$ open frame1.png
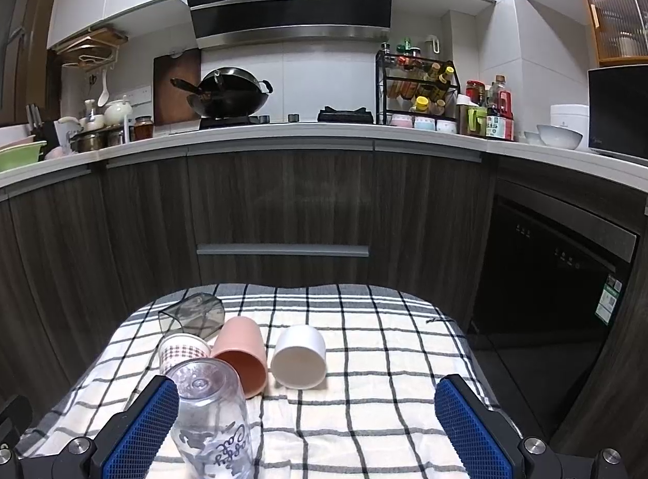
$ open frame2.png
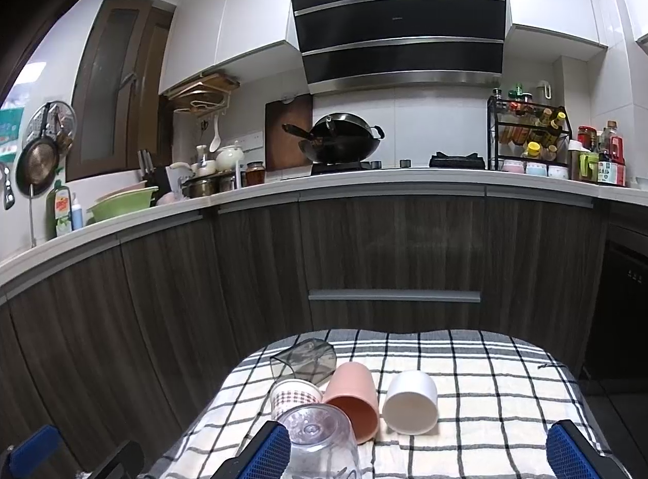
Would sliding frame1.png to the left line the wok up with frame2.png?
No.
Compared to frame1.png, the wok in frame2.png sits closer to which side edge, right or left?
Right.
